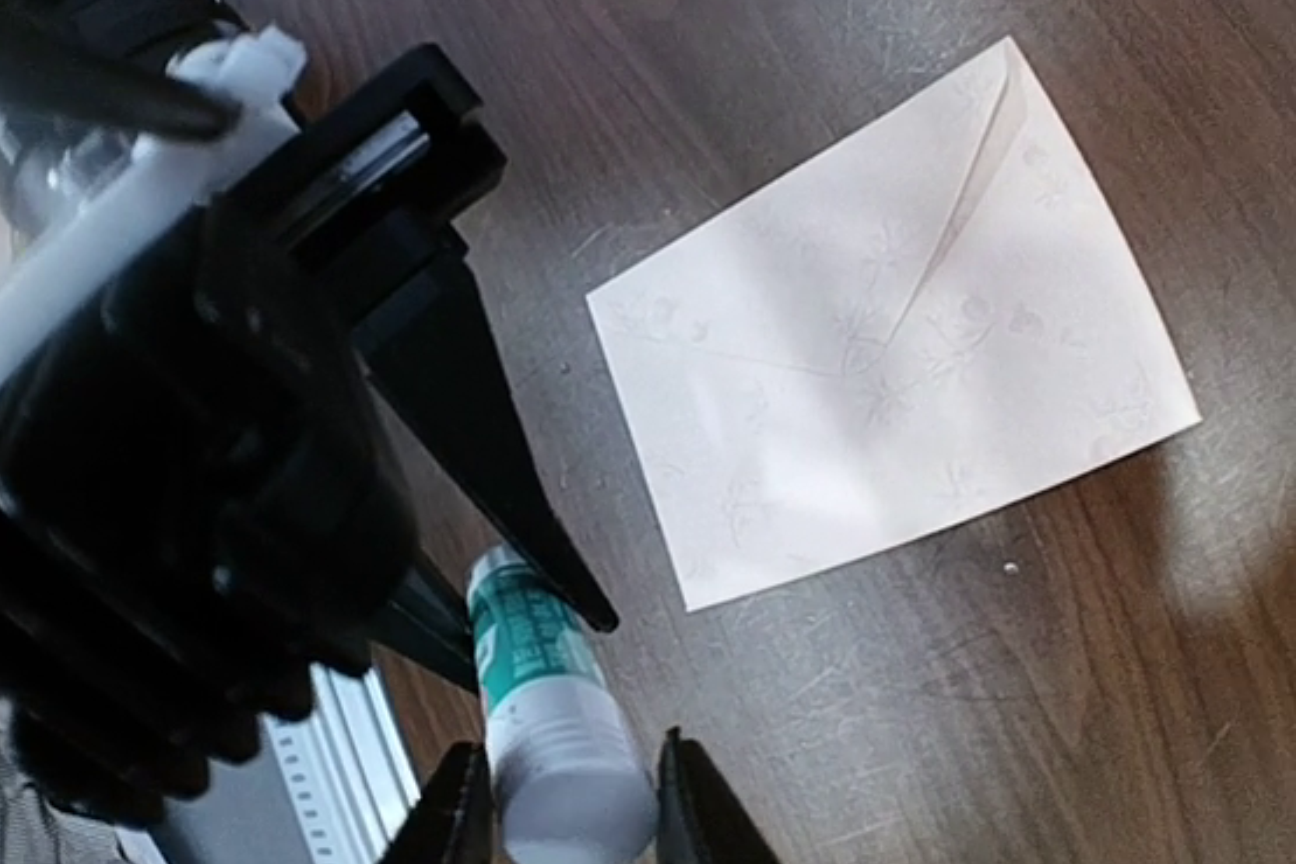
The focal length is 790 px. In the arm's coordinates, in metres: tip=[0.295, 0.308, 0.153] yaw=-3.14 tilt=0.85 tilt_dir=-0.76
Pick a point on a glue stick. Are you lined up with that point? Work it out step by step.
Glue stick: pixel (573, 785)
Spot straight below the gripper: (573, 778)
Error right in the image ≈ 0.007 m
Error up in the image ≈ 0.004 m
Image right, in the arm's axes = (cos(yaw), sin(yaw)) = (cos(-3.14), sin(-3.14)) = (-1.000, -0.002)
Image up, in the arm's axes = (-sin(yaw), cos(yaw)) = (0.002, -1.000)
Move = error right · image right + error up · image up = 0.007 · (-1.000, -0.002) + 0.004 · (0.002, -1.000) = (-0.007, -0.004) m
Target = tip + move = (0.295, 0.308) + (-0.007, -0.004) = (0.288, 0.304) m
Length of the move = √((-0.007)² + (-0.004)²) = 0.008 m
Lined up (within 0.02 m)? 0.008 < 0.02, so yes
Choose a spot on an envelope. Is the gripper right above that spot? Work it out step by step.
Envelope: pixel (914, 337)
Spot straight below the gripper: (573, 778)
Error right in the image ≈ 0.008 m
Error up in the image ≈ 0.071 m
Image right, in the arm's axes = (cos(yaw), sin(yaw)) = (cos(-3.14), sin(-3.14)) = (-1.000, -0.002)
Image up, in the arm's axes = (-sin(yaw), cos(yaw)) = (0.002, -1.000)
Move = error right · image right + error up · image up = 0.008 · (-1.000, -0.002) + 0.071 · (0.002, -1.000) = (-0.008, -0.071) m
Target = tip + move = (0.295, 0.308) + (-0.008, -0.071) = (0.287, 0.237) m
Length of the move = √((-0.008)² + (-0.071)²) = 0.071 m
Lined up (within 0.02 m)? 0.071 ≥ 0.02, so no
